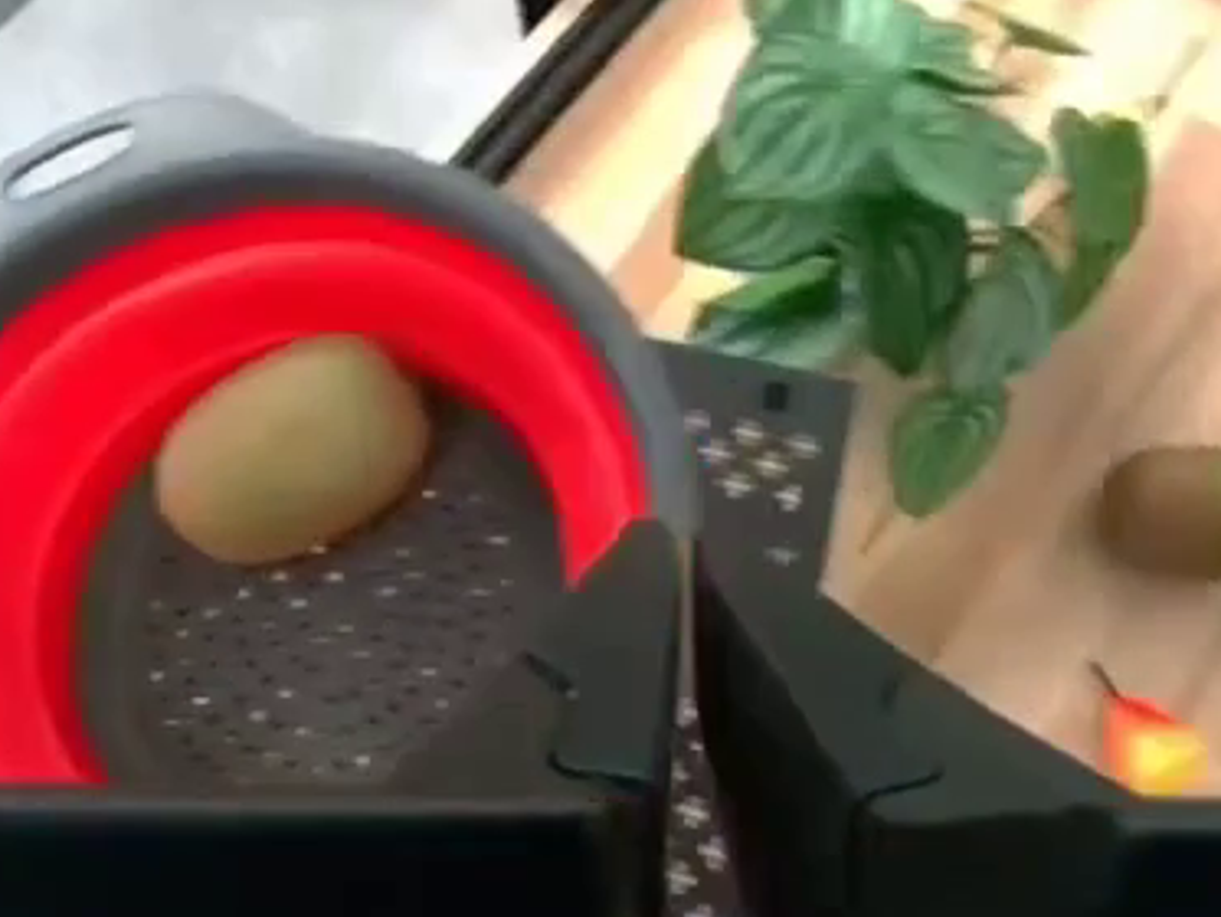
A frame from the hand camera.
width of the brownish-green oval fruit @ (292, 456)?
~4.9 centimetres

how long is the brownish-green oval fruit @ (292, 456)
~7.0 centimetres

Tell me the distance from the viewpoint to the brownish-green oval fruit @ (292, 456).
~26.1 centimetres

